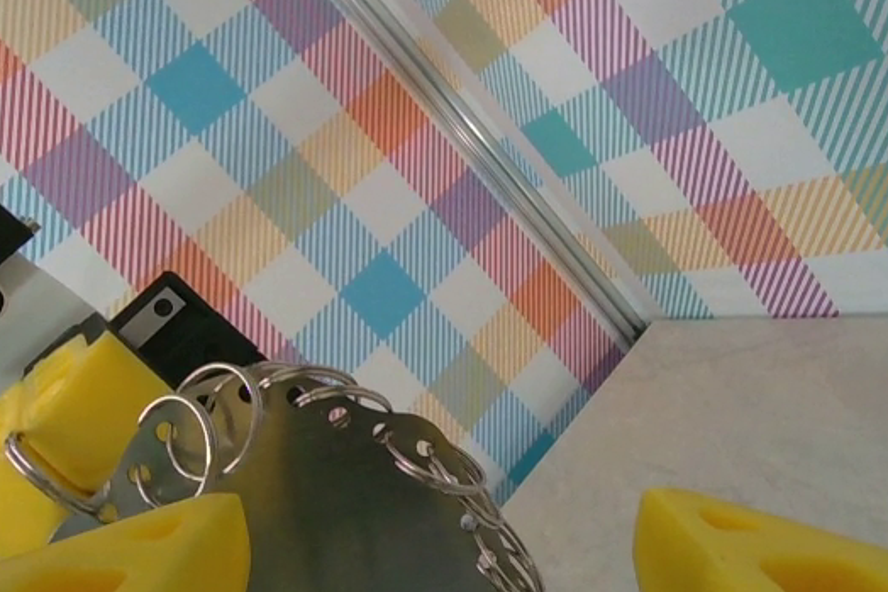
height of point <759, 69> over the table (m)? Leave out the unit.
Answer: 0.282
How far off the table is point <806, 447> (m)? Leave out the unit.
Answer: 0.000
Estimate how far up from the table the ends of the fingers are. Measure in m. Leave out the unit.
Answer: 0.403
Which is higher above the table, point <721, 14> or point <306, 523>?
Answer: point <306, 523>
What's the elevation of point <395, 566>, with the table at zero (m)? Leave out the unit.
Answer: 0.377
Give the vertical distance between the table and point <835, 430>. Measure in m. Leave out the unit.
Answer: 0.000
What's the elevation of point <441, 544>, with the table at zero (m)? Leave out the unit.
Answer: 0.372
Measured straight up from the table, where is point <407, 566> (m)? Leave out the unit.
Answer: 0.375
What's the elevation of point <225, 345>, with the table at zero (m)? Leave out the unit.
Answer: 0.430
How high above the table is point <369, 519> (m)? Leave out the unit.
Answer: 0.388
